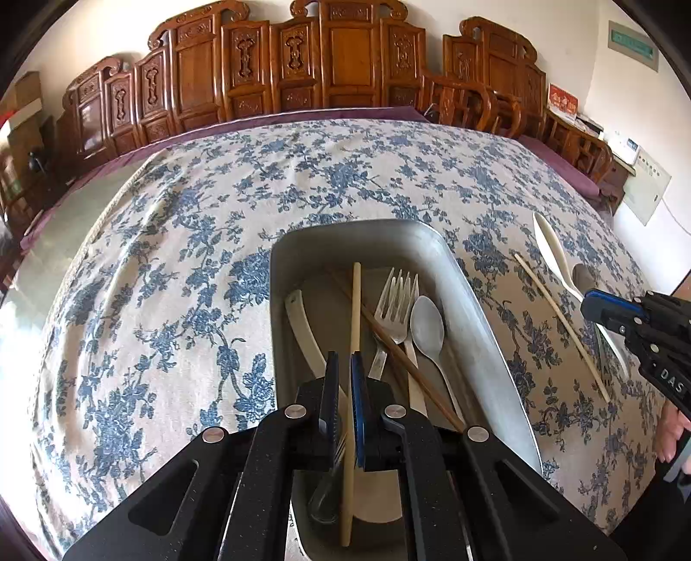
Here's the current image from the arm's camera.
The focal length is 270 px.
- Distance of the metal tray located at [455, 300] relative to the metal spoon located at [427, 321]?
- Around 1.0 inches
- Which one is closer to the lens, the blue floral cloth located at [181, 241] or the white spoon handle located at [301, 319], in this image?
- The white spoon handle
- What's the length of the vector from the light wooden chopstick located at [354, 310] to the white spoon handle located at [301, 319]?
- Around 1.4 inches
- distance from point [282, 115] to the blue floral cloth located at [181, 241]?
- Around 37.0 inches
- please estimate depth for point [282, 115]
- Around 35.4 inches
